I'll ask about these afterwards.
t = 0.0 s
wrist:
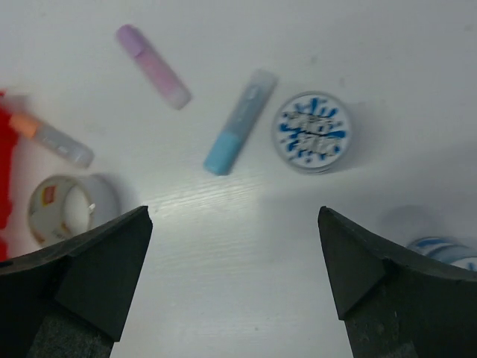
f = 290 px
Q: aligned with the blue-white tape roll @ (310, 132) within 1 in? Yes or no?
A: no
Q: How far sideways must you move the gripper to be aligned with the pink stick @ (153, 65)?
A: left by 4 in
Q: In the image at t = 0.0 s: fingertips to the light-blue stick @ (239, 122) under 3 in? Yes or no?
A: no
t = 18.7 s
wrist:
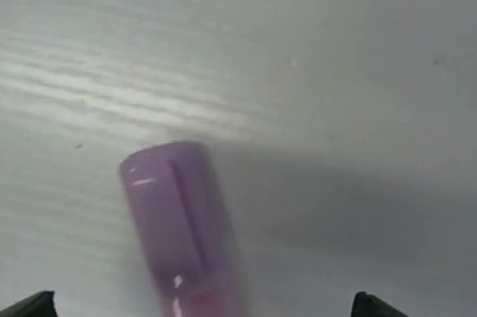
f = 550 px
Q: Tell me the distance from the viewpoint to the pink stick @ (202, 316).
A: 7 in
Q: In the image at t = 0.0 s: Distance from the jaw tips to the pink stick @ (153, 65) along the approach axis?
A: 9 in
